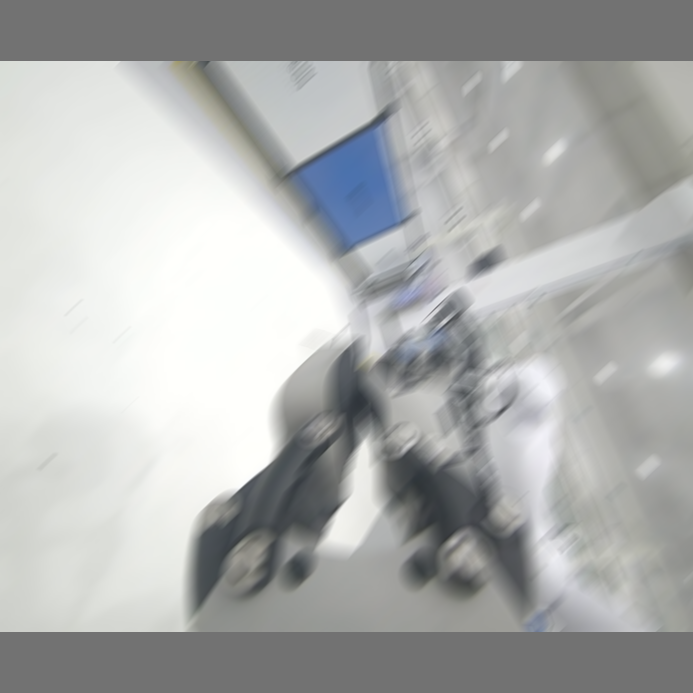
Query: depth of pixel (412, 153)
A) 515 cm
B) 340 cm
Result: A
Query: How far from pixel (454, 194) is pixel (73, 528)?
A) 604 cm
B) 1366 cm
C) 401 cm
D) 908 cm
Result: A
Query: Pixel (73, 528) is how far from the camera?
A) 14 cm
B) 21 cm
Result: A
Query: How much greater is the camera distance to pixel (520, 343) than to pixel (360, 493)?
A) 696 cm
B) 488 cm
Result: B
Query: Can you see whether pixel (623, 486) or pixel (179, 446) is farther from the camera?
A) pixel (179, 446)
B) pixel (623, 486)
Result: B
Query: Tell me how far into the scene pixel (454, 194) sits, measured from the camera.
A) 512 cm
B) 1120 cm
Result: A
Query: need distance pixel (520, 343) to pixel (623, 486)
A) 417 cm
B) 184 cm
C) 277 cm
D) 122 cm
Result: C
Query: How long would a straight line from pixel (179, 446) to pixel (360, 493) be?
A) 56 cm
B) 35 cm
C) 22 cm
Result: B
